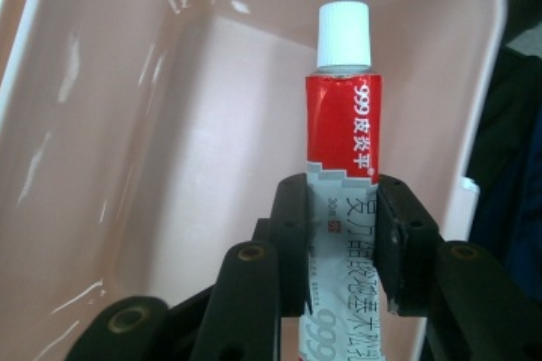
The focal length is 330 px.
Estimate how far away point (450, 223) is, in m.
0.130
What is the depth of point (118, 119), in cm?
21.1
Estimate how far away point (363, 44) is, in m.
0.093
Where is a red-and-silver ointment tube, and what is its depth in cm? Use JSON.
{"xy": [341, 327], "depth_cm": 9.7}
